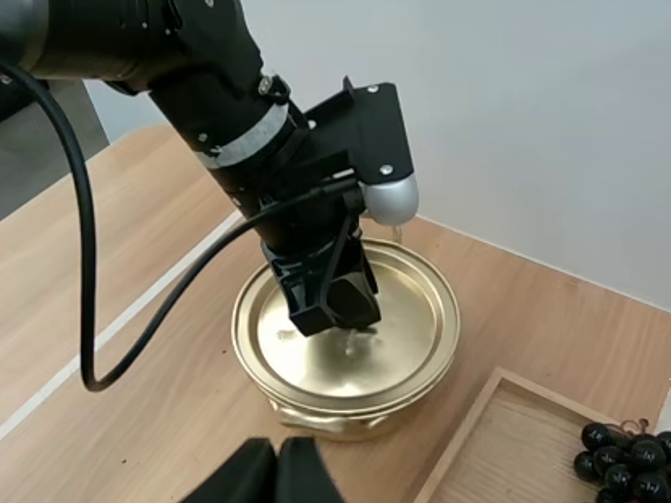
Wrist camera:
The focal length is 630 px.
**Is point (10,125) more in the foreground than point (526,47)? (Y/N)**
N

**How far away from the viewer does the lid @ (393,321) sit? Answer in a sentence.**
The scene depth at the lid @ (393,321) is 18.4 inches.

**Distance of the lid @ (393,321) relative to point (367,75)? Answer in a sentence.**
The distance from point (367,75) to the lid @ (393,321) is 9.4 inches.

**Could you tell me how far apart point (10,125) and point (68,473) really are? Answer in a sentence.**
Point (68,473) lies at a distance from point (10,125) of about 81.5 inches.

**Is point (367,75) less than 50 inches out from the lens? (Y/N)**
Y

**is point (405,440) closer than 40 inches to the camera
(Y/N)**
Y

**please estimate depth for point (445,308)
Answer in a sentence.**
In camera coordinates, point (445,308) has a depth of 18.5 inches.

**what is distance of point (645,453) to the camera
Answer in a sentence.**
Point (645,453) is at a depth of 14.9 inches.

